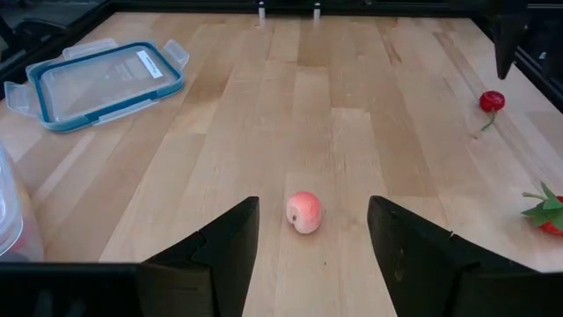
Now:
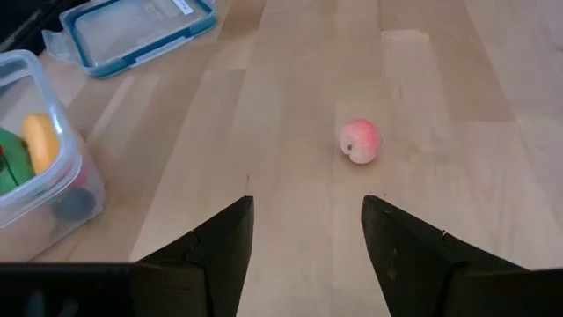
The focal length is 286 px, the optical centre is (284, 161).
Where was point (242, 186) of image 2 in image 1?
hidden
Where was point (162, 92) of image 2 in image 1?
[121, 151]
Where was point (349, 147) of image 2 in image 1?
[294, 218]
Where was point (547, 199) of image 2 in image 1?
hidden
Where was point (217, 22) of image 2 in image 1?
[184, 87]
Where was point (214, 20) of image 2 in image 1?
[181, 85]
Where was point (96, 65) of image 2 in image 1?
[57, 120]
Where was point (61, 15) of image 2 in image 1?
[27, 67]
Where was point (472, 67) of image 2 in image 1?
[405, 146]
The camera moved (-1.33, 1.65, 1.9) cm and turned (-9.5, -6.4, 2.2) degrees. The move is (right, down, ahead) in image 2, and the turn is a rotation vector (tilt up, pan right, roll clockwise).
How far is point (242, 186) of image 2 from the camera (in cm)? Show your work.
Match in image 1: hidden, so can't triangulate
Depth: about 21.8 cm
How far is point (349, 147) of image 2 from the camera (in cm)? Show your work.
Match in image 1: (294, 218)
Lens distortion: small
Corrected for the turn = (294, 218) rotated by (9.5, 6.4, -2.2) degrees = (327, 169)
Parallax in x = 327 - 349 = -22 px
Pixels from centre = 327 - 284 = 43 px
Depth = (focal length * move right - pixels from centre * move ahead) / parallax = (286 * (-1.33) - 43 * 1.9) / (-22) = (-380.38 - 81.7) / (-22) = -462.08 / (-22) = 21.0 cm
